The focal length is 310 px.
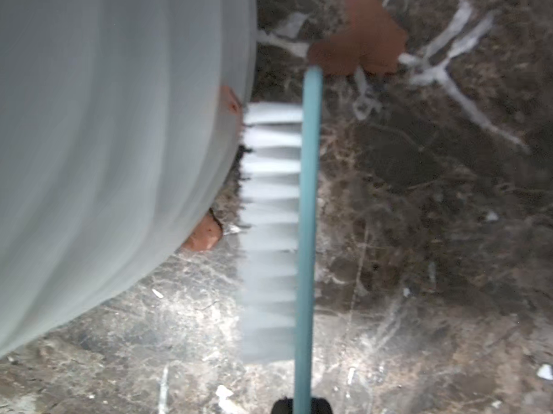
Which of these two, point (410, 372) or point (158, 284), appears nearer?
point (410, 372)

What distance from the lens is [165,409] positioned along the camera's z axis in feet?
0.525

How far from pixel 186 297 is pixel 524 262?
15.2 centimetres

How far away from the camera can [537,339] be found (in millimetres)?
120

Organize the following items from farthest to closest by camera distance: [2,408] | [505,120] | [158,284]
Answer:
[2,408] → [158,284] → [505,120]

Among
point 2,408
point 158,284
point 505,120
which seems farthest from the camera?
point 2,408

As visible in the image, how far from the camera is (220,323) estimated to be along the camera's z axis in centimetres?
15.0

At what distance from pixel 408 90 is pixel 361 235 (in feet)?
0.192

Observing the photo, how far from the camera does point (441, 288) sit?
0.417ft

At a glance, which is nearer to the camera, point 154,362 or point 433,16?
point 433,16

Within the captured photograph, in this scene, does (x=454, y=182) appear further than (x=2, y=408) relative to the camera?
No

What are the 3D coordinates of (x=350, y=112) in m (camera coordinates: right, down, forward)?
(0.031, -0.036, 0.131)

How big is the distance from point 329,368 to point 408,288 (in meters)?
0.051

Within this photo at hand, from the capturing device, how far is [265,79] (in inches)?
5.40

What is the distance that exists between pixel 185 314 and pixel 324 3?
14.4 cm

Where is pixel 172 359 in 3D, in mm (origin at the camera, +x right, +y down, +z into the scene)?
(-53, 74, 157)

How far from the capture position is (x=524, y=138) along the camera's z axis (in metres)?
0.117

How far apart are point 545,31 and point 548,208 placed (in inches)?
2.44

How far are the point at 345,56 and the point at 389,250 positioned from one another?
3.06 inches

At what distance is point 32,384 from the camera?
17.6 centimetres

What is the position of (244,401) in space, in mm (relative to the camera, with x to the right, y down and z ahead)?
(-16, 92, 150)

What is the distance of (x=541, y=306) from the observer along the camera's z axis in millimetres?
119

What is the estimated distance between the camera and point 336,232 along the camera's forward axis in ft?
0.443
